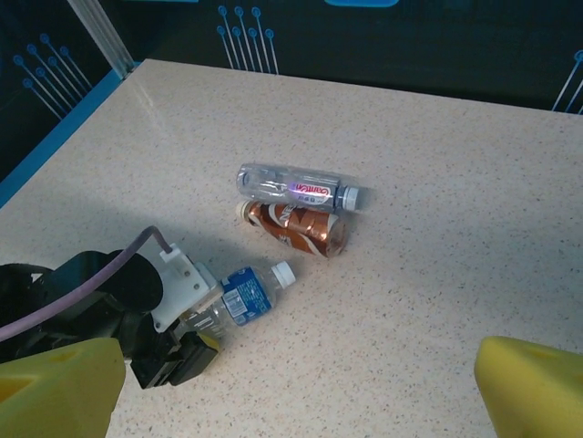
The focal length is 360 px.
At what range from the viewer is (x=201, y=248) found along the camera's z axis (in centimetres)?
53.4

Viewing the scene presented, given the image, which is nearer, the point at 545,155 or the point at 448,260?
the point at 448,260

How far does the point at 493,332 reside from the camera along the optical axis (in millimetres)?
404

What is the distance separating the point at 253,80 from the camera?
738 millimetres

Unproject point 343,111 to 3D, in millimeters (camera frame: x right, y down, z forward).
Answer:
(92, -200, 643)

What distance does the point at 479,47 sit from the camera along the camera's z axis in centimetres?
54.4

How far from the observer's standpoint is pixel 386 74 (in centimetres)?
64.2

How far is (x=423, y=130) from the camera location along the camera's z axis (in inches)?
23.12

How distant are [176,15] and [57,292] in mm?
666

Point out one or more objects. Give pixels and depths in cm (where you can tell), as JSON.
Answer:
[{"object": "clear bottle", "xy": [296, 187]}, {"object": "brown bottle", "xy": [296, 226], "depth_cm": 45.6}]

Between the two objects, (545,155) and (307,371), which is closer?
(307,371)

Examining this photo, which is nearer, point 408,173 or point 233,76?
point 408,173

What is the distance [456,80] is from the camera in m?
0.599

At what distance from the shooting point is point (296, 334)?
1.448 feet

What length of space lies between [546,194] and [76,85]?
3.108 feet

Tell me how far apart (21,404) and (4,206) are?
2.562 feet

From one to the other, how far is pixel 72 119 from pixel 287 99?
495mm

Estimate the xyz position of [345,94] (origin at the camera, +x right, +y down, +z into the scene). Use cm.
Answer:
(9.9, -24.0, 66.7)
